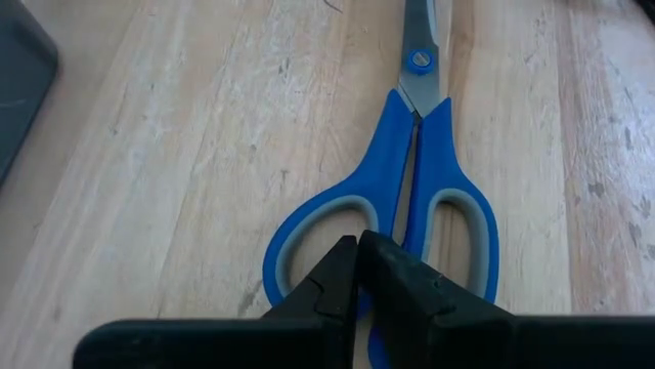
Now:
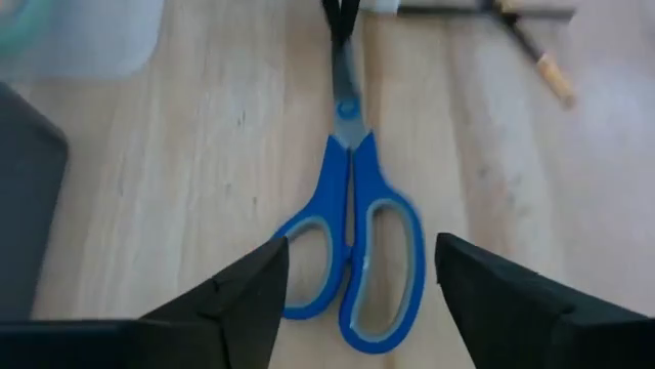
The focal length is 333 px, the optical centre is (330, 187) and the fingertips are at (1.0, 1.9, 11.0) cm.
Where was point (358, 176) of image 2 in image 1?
[423, 152]
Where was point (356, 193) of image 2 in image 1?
[417, 171]
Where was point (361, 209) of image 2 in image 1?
[422, 195]
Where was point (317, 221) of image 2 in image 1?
[359, 201]
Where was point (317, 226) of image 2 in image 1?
[359, 206]
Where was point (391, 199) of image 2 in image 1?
[465, 192]
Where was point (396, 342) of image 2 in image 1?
out of view
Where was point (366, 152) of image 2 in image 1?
[439, 121]
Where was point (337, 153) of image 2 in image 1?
[399, 112]
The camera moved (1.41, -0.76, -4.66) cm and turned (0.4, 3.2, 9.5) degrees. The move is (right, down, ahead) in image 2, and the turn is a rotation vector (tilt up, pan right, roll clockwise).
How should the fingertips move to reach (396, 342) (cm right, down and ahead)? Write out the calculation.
Same point in image 1: out of view, so can't triangulate
Estimated depth ≈ 14.8 cm
Right of the camera = (x - centre x) · depth / focal length = (396 - 330) · 14.8 / 333 = 2.9 cm
Down from the camera = (y - centre y) · depth / focal length = (342 - 187) · 14.8 / 333 = 6.9 cm
From the fingertips = (right, down, depth) - fingertips = (2.9, 6.9, 14.8) - (1.0, 1.9, 11.0) = (1.9, 5.0, 3.8) cm
Between the fingers? no
